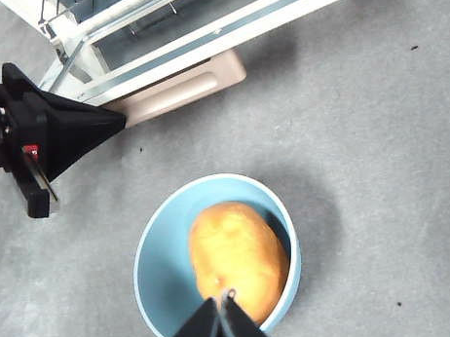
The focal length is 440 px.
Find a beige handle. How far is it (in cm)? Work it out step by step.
Location: (220, 72)
Edge pixels: (125, 113), (240, 63)
Size in the image = √((240 − 125)² + (113 − 63)²) = 125 px
Physical size ≈ 10.3 cm
Depth = focal length × physical size / size in the image = 440 × 10.3 / 125 = 36.3 cm
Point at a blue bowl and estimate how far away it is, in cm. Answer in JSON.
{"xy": [168, 297], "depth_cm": 31.8}
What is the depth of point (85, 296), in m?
0.40
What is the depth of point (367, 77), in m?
0.33
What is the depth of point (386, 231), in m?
0.29
